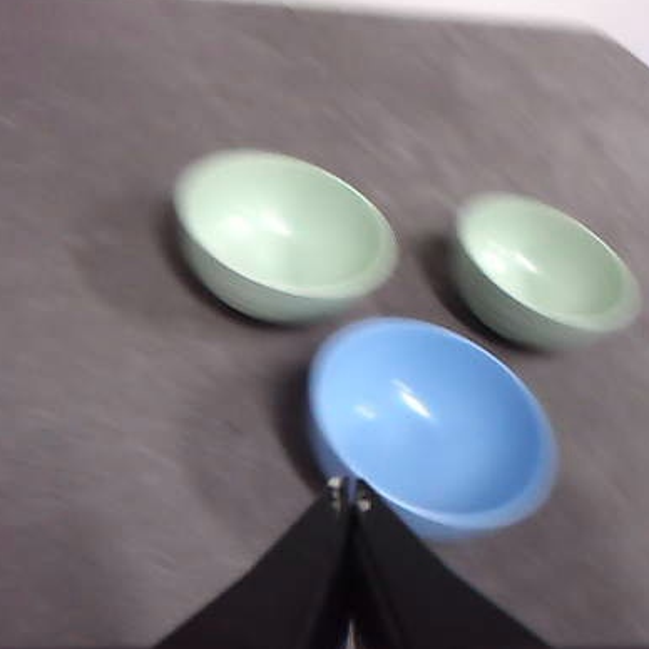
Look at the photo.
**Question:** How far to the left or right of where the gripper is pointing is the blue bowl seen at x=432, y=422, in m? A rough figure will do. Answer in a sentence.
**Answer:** Centering the tool tip on the blue bowl seen at x=432, y=422 calls for a sideways translation of 0.05 m right.

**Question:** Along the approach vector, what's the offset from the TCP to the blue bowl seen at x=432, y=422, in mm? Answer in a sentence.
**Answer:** The remaining forward travel before the fingers are even with the blue bowl seen at x=432, y=422 is 306 mm.

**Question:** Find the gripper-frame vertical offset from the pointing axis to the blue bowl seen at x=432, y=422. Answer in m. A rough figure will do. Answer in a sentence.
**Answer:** The gripper's vertical error to the blue bowl seen at x=432, y=422, expressed in its own frame, is 0.13 m down.

